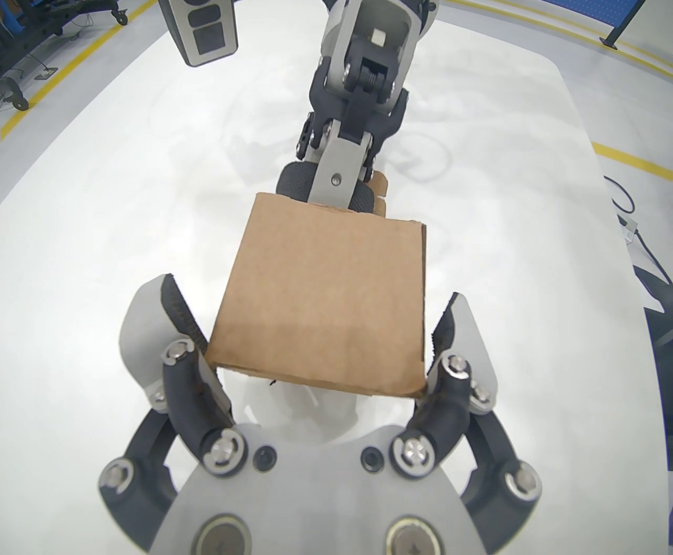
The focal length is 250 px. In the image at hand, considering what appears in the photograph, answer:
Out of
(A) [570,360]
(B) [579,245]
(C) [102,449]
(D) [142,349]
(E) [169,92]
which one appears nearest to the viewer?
(D) [142,349]

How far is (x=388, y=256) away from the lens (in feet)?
0.360

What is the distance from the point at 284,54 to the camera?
1.016 feet

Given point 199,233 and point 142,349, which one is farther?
point 199,233

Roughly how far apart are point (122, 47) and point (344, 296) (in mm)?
2358

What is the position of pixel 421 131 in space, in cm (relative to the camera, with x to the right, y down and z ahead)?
(11.0, -16.7, 27.2)

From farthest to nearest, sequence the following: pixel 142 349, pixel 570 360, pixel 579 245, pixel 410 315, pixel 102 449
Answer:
pixel 579 245 > pixel 570 360 > pixel 102 449 > pixel 410 315 > pixel 142 349

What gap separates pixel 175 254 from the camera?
0.627 ft

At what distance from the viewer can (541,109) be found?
31.8 centimetres

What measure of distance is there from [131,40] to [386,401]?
2.445 meters

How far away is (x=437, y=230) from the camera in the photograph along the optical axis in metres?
0.220

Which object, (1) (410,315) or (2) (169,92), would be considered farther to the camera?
(2) (169,92)

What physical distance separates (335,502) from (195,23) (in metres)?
0.201

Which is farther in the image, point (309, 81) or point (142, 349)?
point (309, 81)

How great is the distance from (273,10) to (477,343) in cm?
53.5

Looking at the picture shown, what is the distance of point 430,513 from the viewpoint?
0.049 m

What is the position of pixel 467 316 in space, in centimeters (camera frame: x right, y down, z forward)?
(6.0, 1.4, 10.2)

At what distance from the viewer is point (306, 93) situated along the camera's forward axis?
0.281m

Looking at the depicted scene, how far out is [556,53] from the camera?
5.375 feet

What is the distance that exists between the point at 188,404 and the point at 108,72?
2.109m

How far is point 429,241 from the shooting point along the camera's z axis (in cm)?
21.4

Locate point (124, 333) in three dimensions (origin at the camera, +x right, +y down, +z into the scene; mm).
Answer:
(-61, 16, 76)

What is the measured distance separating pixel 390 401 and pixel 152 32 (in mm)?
2472
